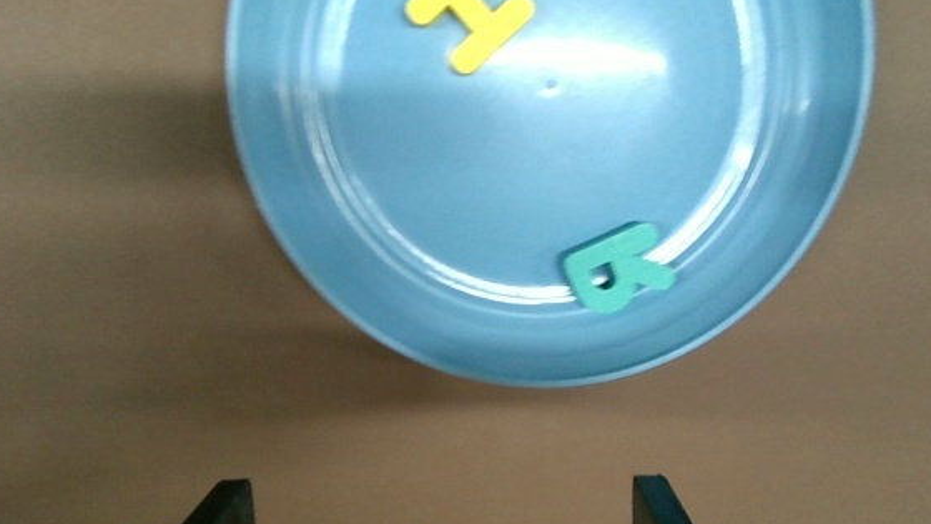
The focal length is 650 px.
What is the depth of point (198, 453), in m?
0.238
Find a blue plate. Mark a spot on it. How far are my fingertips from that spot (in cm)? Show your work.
Where the fingertips would meet: pixel (445, 486), depth ≈ 16.4 cm
Blue plate: pixel (547, 92), depth ≈ 21.4 cm
Ahead = object depth - fingertip depth = 21.4 - 16.4 = 5.0 cm
Right of the fingertips ≈ 3.1 cm
Down from the fingertips ≈ -11.3 cm
Distance = √(ahead² + right² + down²) = √(5.0² + 3.1² + (-11.3)²) = 12.7 cm
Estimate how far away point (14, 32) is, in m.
0.200
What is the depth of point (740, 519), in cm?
26.5
